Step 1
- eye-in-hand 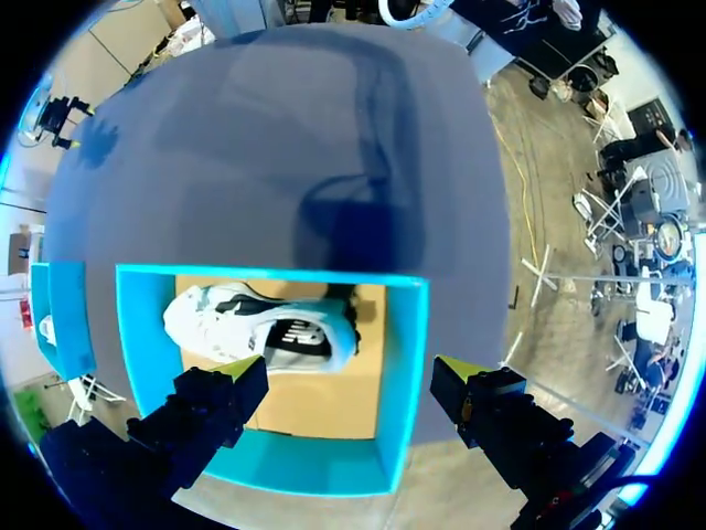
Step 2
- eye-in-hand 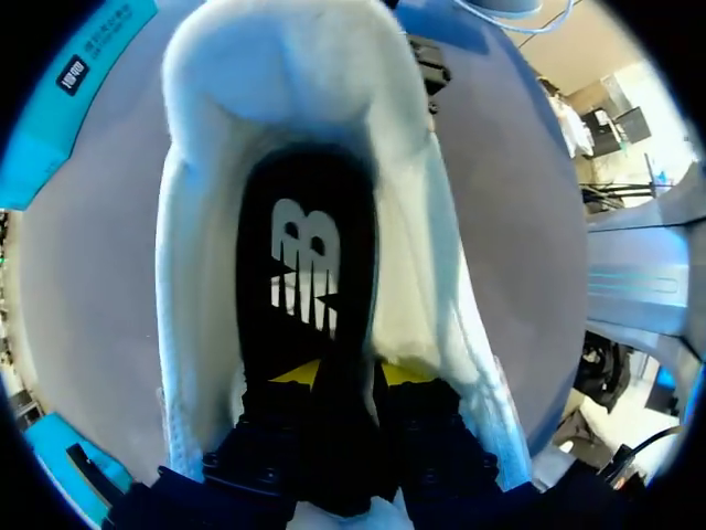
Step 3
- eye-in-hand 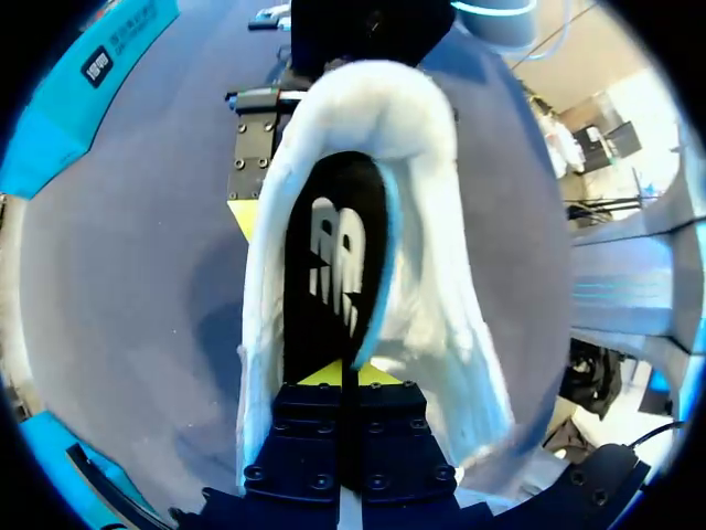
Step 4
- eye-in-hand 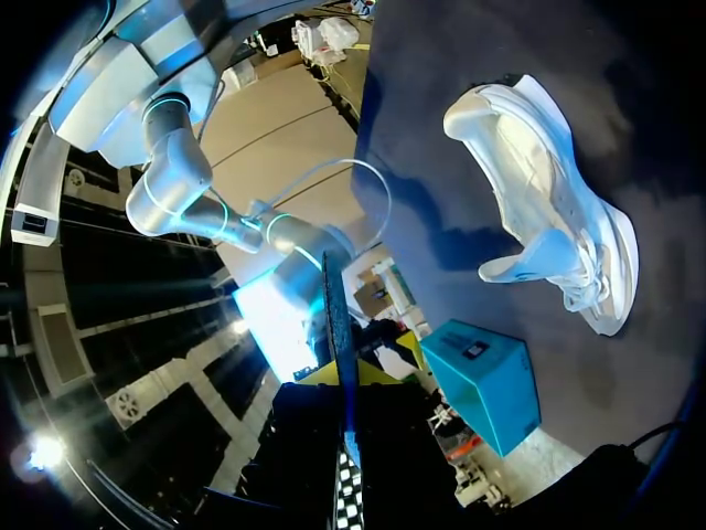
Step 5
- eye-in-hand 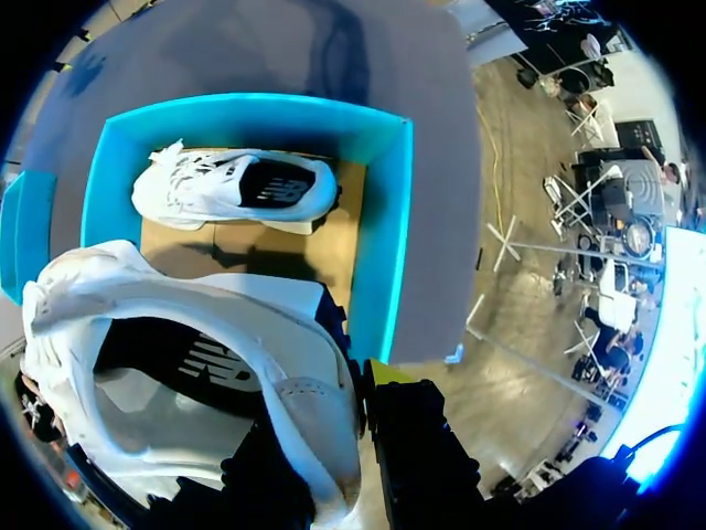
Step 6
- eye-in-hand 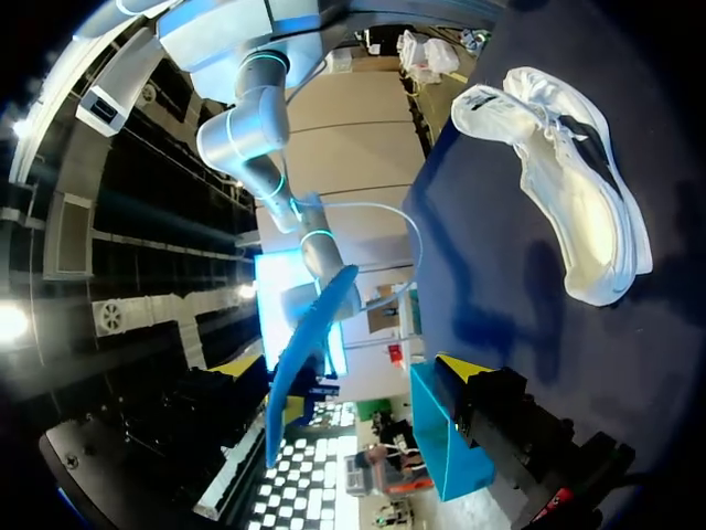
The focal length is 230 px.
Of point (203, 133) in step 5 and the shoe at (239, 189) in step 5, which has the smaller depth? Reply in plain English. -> the shoe at (239, 189) in step 5
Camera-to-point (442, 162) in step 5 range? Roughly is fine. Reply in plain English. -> Point (442, 162) in step 5 sits about 0.36 metres away.
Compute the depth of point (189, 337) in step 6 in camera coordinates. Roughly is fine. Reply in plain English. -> That's 4.48 metres.
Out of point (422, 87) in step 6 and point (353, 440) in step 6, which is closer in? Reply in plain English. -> Looks like point (422, 87) in step 6.
